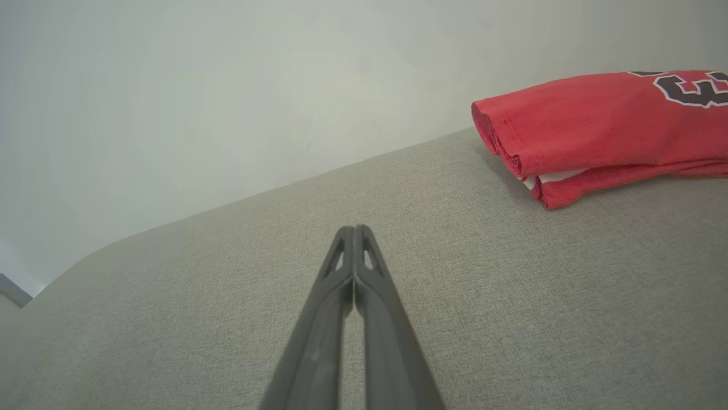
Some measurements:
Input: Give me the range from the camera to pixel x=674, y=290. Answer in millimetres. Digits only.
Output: 143
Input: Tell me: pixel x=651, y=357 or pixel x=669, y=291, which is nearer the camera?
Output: pixel x=651, y=357
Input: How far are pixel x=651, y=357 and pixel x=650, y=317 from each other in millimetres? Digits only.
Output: 22
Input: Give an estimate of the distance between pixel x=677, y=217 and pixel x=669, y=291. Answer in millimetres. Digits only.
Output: 71
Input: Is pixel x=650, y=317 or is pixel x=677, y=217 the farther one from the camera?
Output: pixel x=677, y=217
